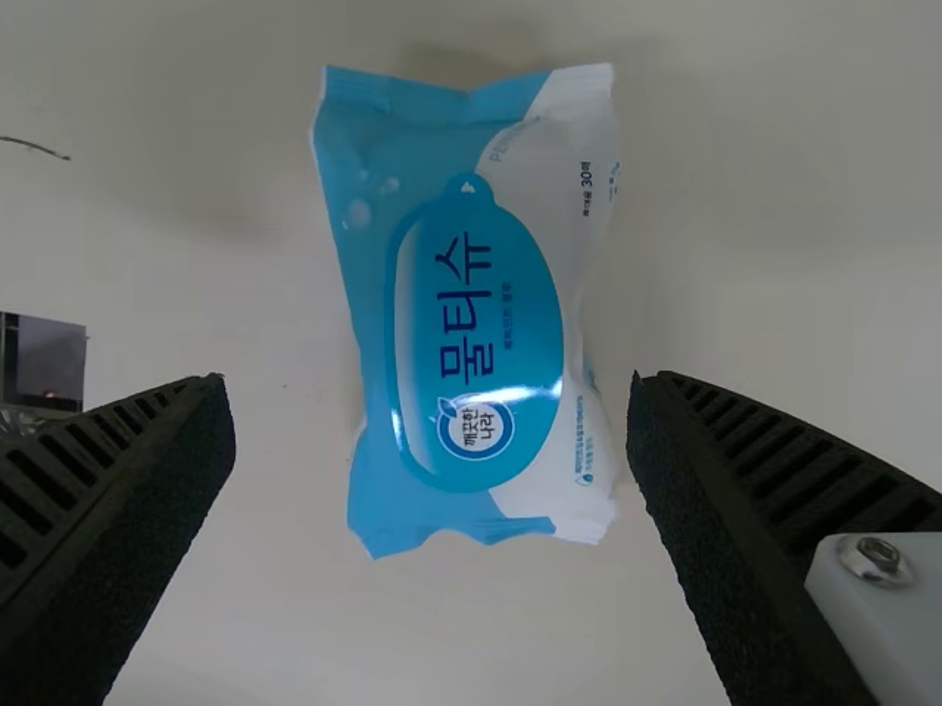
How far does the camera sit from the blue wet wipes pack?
approx. 14.5 cm

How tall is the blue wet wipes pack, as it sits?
approx. 6.0 cm

